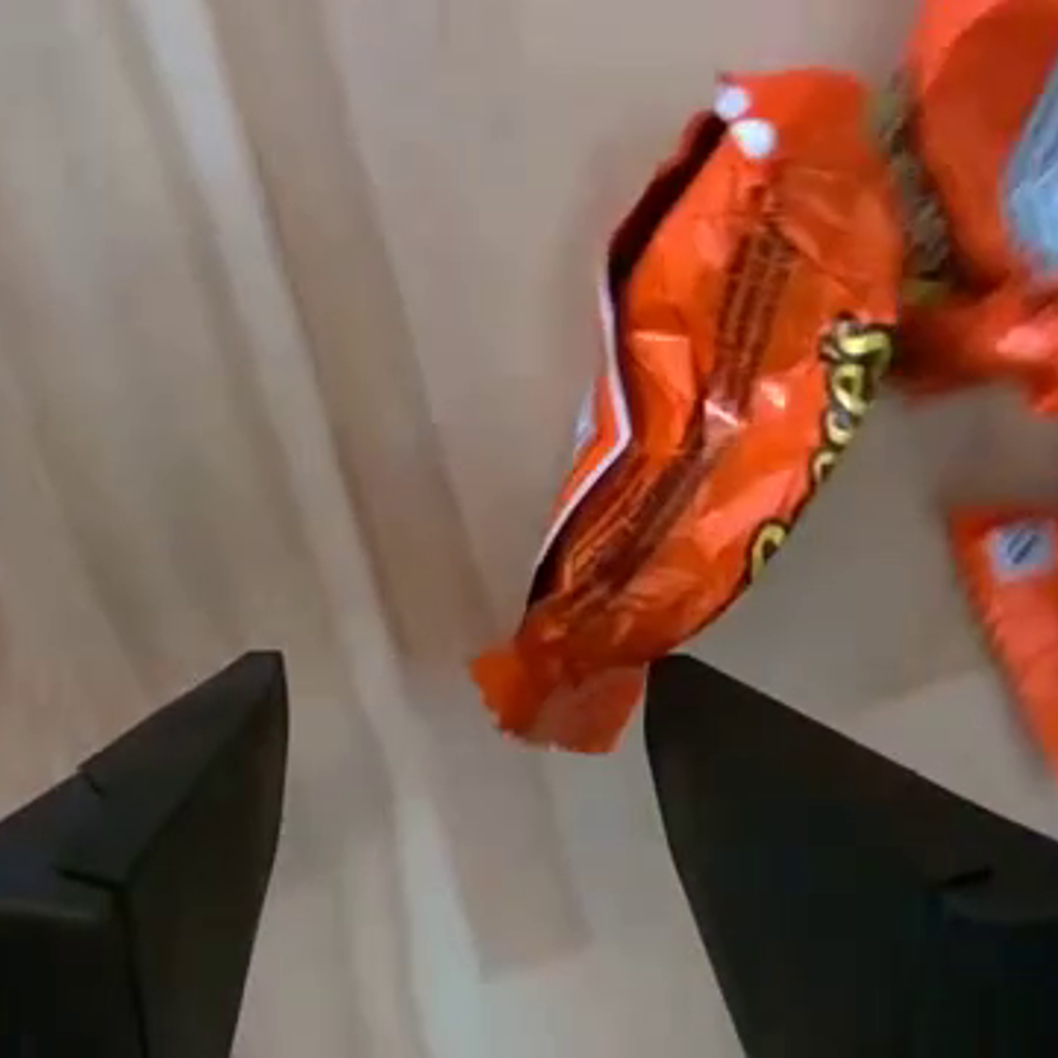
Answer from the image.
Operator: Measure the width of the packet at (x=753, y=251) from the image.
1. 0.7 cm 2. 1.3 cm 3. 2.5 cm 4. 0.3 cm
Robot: 3. 2.5 cm
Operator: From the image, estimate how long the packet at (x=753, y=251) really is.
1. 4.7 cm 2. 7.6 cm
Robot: 2. 7.6 cm
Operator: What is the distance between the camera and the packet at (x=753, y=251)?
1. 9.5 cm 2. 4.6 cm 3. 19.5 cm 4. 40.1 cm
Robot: 1. 9.5 cm
